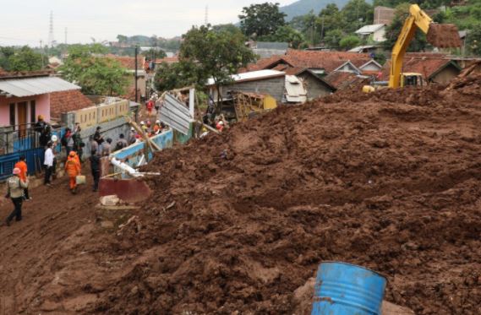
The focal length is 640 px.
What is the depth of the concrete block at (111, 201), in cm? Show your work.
Edge pixels: (99, 199), (120, 199)
Real size: about 37.4 cm
Size in the image = 120 - 99 = 21 px
Depth = focal length * real size / size in the image = 640 * 37.4 / 21 = 1139.8 cm
